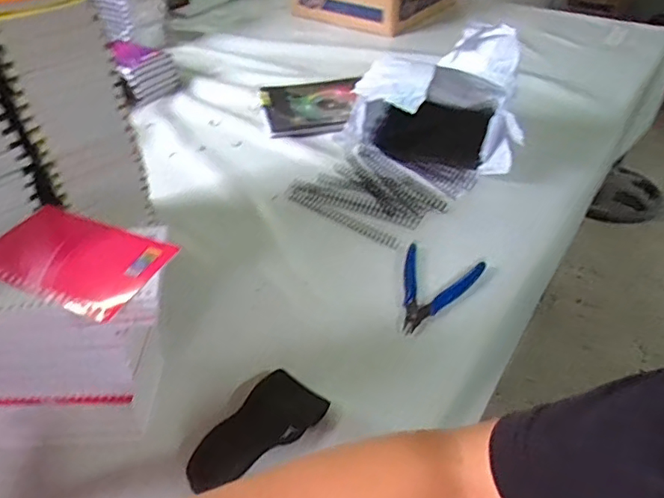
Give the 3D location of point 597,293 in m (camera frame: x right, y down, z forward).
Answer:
(0.781, 0.131, 1.625)

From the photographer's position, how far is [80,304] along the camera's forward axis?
14.18 inches

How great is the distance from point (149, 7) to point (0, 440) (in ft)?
2.772

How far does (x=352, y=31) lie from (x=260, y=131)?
17.23 inches

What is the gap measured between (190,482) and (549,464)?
0.269m

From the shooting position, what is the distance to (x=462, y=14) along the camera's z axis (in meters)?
1.219

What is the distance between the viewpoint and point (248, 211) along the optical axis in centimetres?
68.0

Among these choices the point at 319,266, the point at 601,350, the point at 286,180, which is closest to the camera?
the point at 319,266

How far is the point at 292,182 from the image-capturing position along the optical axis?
718 millimetres

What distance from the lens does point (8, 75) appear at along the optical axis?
0.430m

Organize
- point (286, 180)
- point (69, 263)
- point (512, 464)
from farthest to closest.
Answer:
1. point (286, 180)
2. point (69, 263)
3. point (512, 464)

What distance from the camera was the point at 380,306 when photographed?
558 millimetres

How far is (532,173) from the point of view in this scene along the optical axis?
0.720m

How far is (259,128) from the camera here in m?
0.831

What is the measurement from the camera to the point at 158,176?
2.463 feet

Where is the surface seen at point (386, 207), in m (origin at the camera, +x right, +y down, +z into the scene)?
(0.067, -0.050, 0.669)

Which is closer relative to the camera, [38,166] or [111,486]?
[111,486]

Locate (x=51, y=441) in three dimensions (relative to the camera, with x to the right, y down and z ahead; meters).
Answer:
(-0.224, 0.154, 0.441)

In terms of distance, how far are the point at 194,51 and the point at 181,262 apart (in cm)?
63.0

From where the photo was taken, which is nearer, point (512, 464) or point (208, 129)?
point (512, 464)

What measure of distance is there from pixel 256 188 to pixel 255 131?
151 millimetres

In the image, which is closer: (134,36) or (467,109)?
(467,109)

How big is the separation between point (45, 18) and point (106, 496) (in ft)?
1.199
